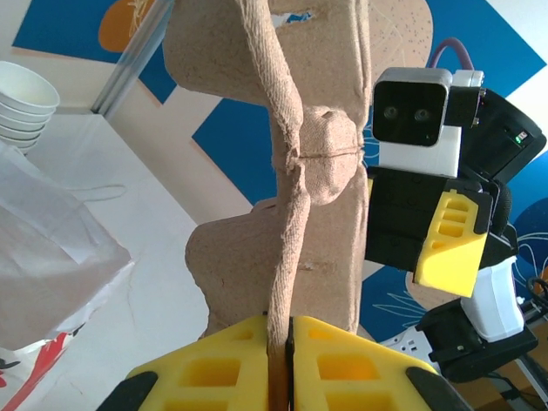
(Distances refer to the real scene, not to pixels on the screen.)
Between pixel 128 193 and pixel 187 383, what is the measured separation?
30.08 inches

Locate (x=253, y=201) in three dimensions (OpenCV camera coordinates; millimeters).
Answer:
(-49, -10, 846)

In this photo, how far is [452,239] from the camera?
0.537 feet

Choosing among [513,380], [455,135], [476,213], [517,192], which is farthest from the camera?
[517,192]

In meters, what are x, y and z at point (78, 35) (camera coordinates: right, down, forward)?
(-0.395, -0.345, 0.689)

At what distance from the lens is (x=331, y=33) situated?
101 millimetres

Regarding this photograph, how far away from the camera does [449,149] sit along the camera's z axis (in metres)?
0.207

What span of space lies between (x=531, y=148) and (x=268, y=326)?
0.921ft

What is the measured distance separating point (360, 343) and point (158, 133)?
89.9cm

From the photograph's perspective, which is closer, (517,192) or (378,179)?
(378,179)

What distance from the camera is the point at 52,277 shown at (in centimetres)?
32.8

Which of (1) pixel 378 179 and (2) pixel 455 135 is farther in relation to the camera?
(1) pixel 378 179

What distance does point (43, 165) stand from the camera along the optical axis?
0.647 metres

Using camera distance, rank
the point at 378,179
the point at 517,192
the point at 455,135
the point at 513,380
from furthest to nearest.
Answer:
the point at 517,192
the point at 513,380
the point at 378,179
the point at 455,135

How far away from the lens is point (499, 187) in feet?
0.909

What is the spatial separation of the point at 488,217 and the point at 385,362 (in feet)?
0.467

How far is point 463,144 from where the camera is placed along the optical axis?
0.263 m

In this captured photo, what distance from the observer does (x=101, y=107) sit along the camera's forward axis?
89.7 cm

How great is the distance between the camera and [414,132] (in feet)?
0.682

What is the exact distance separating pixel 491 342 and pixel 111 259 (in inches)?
18.21

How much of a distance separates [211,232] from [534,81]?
75.7 centimetres

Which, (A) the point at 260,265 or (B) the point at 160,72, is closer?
(A) the point at 260,265

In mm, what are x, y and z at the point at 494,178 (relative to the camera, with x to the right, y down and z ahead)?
(175, -21, 269)
